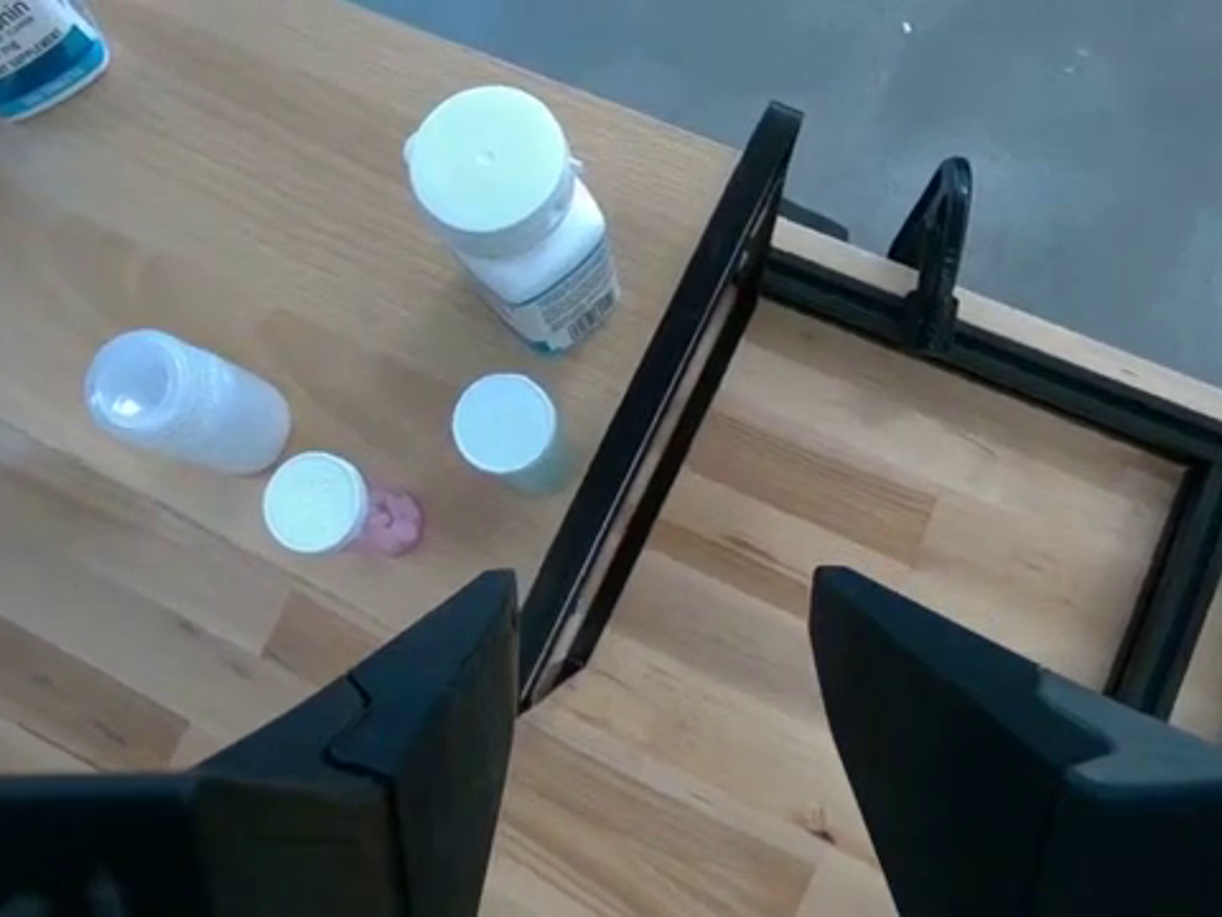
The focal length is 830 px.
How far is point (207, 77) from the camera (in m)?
0.31
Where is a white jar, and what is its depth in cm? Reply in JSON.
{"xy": [507, 217], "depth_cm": 19.8}
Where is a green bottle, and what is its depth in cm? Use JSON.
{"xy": [507, 426], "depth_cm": 21.1}
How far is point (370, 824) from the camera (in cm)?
5.5
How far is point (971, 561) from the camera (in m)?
0.40
